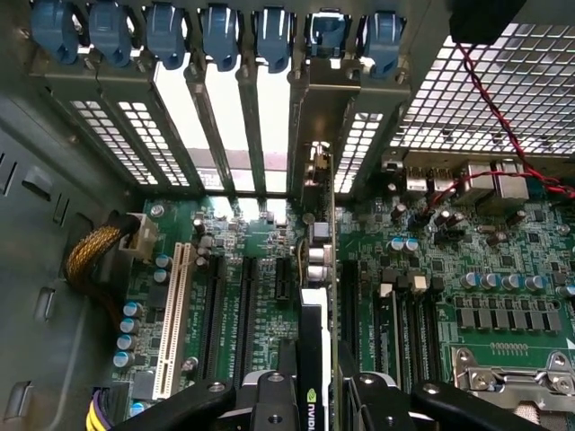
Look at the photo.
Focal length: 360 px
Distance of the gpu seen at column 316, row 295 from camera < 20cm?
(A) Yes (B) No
A
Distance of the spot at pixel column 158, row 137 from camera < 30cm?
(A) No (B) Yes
B
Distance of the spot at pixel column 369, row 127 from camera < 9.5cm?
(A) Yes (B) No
B
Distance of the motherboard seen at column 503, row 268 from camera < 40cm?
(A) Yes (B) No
A
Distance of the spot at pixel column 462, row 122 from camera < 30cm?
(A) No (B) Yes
B
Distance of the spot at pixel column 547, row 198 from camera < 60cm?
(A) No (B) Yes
B
